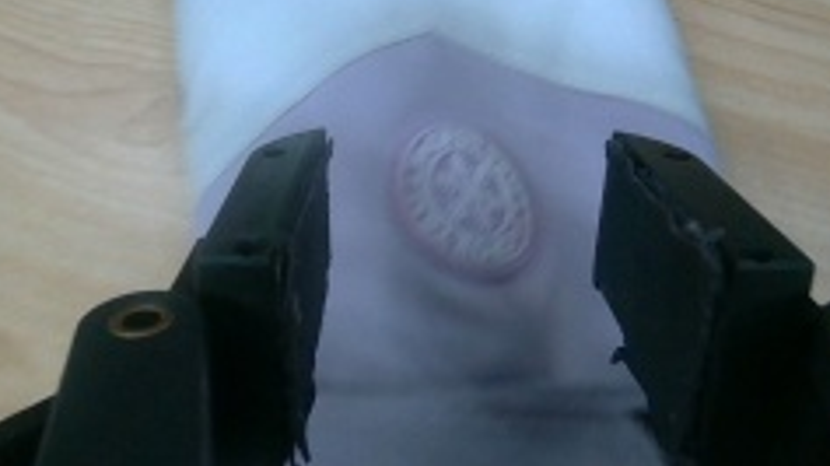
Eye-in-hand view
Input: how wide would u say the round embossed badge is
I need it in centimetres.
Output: That'd be about 2.0 centimetres.
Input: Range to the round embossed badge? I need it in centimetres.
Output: Roughly 11.1 centimetres from the viewpoint.
